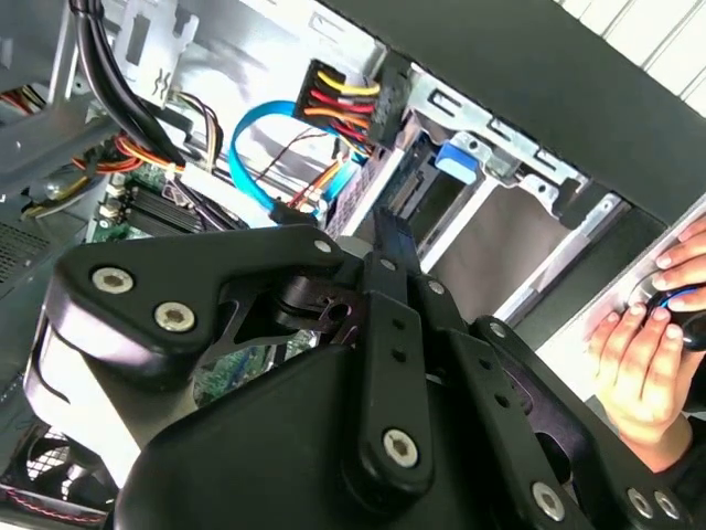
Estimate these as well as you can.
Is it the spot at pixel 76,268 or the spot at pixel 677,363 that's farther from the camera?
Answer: The spot at pixel 677,363.
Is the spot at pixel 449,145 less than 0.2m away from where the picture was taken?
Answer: Yes.
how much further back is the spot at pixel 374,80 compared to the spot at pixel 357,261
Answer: 0.025m.
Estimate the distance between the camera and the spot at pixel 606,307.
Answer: 0.411m.
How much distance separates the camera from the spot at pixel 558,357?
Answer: 0.445m.
